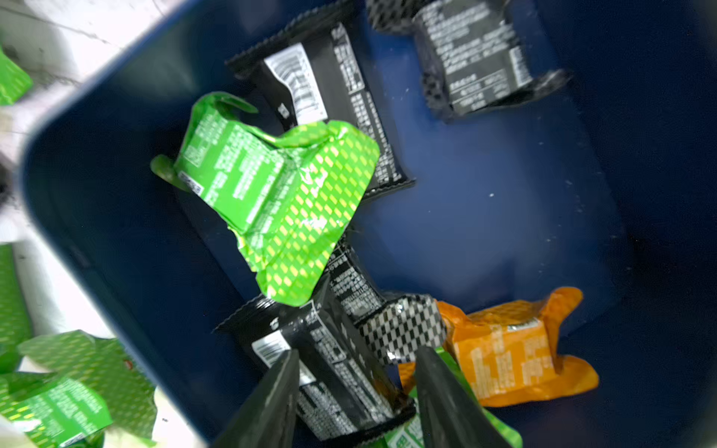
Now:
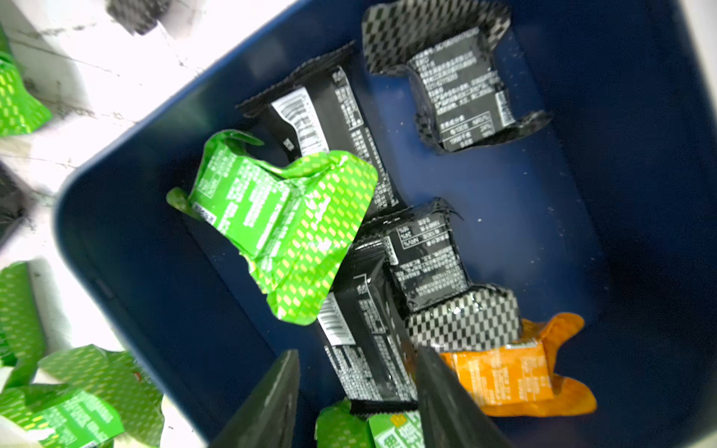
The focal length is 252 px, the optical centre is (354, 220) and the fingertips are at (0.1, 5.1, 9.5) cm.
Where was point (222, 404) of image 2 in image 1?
[216, 391]
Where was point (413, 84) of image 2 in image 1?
[419, 42]
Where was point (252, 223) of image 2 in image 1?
[242, 195]
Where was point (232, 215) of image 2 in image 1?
[221, 186]
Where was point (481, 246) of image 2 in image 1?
[492, 225]
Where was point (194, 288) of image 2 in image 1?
[183, 266]
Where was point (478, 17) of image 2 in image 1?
out of view
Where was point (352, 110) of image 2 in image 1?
[352, 72]
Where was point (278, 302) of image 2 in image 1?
[268, 281]
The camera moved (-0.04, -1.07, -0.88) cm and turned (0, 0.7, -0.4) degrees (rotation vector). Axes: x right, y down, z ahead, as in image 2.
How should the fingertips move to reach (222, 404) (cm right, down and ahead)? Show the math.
In image 1: (216, 391)
Lens distortion: small
Corrected for the turn = (216, 391) rotated by (0, -0.7, 0.4) degrees = (211, 391)
Shift in y = 391 - 404 = -13 px
Pixels from centre = 391 - 220 = 171 px
Depth = (focal length * move down - pixels from centre * move ahead) / shift = (252 * (-1.07) - 171 * (-0.88)) / (-13) = (-269.64 - (-150.48)) / (-13) = -119.16 / (-13) = 9.2 cm
Right of the camera: about -4.9 cm
Down from the camera: about 6.3 cm
Offset = (right, down, depth) - fingertips = (-4.9, 6.3, 9.2) - (0.1, 5.1, 9.5) = (-5.0, 1.2, -0.3) cm
If I closed now, would that point be between the fingertips? maybe
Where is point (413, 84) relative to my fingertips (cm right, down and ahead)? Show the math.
In image 1: (419, 42)
Lens distortion: small
Corrected for the turn = (419, 42) rotated by (0, -0.7, 0.4) degrees = (417, 43)
Shift in y = 43 - 84 = -41 px
Pixels from centre = 43 - 220 = -177 px
Depth = (focal length * move down - pixels from centre * move ahead) / shift = (252 * (-1.07) - (-177) * (-0.88)) / (-41) = (-269.64 - 155.76) / (-41) = -425.4 / (-41) = 10.4 cm
Right of the camera: about 2.4 cm
Down from the camera: about -5.2 cm
Offset = (right, down, depth) - fingertips = (2.4, -5.2, 10.4) - (0.1, 5.1, 9.5) = (2.3, -10.3, 0.9) cm
If I closed now, would that point be between the fingertips? no
